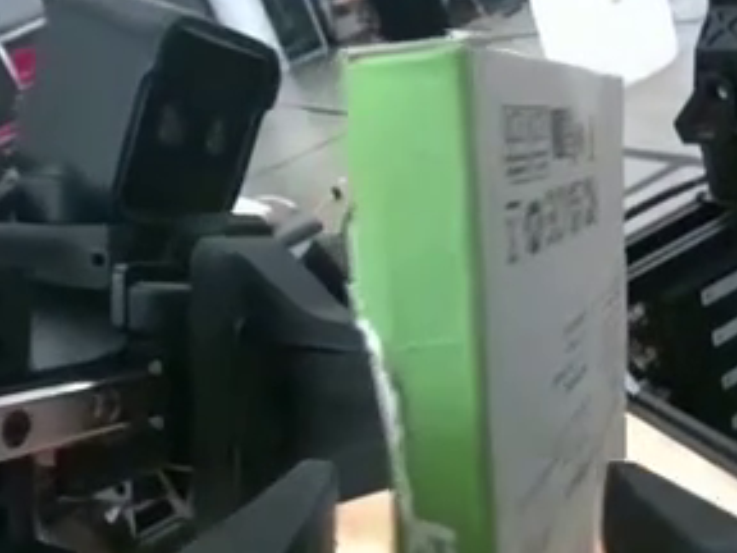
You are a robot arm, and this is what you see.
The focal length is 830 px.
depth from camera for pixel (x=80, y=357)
Maybe 149 millimeters.

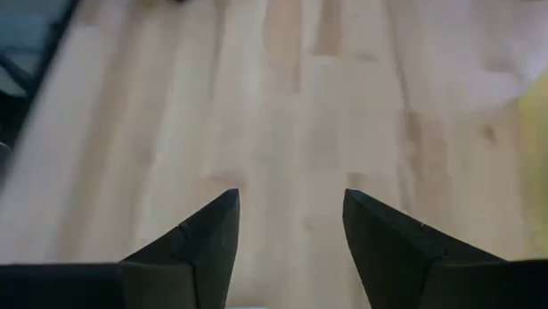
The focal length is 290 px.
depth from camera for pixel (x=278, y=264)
Maybe 227 millimeters.

